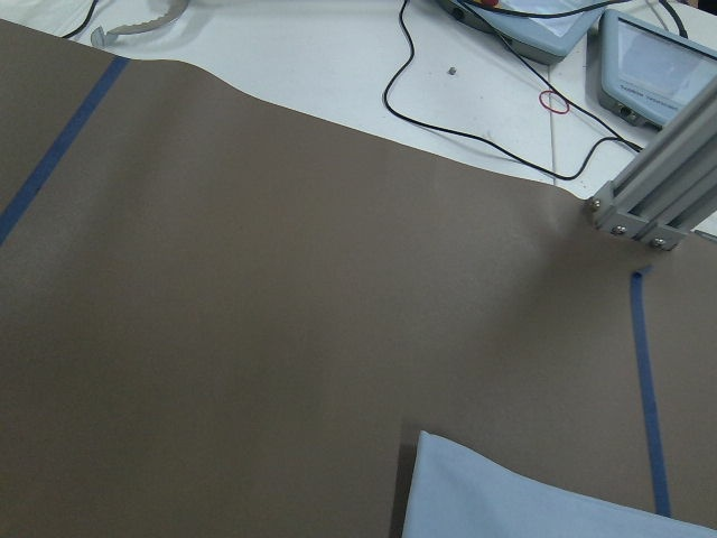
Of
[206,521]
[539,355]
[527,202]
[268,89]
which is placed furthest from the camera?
[268,89]

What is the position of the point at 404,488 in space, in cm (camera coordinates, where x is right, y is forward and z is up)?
(2.3, 26.5, -11.0)

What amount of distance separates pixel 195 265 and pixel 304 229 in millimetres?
71

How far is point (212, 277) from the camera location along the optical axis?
0.300 meters

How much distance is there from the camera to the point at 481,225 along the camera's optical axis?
37.2cm

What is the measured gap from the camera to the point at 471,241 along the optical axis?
1.188ft

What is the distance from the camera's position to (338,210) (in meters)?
0.349

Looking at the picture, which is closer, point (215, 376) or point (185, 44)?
point (215, 376)

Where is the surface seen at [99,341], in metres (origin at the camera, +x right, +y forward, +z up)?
(-0.133, 0.266, -0.035)

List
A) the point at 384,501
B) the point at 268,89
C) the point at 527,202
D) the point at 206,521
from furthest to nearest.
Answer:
the point at 268,89 > the point at 527,202 > the point at 384,501 > the point at 206,521

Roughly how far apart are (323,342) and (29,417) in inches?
5.75

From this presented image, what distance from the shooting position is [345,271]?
324 mm

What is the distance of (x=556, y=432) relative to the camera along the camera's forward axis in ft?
0.990

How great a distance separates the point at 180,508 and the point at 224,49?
0.479 m

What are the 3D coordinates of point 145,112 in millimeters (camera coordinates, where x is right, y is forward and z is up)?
(-145, 352, 108)

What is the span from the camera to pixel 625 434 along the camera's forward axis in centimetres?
31.2

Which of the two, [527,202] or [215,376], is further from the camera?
[527,202]

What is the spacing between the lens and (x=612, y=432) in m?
0.311

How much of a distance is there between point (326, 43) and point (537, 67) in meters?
0.285

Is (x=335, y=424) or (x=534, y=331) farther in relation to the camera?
(x=534, y=331)

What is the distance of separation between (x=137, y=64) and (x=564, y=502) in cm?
39.5

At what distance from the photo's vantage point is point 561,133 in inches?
24.63

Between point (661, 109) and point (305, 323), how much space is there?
1.945 feet
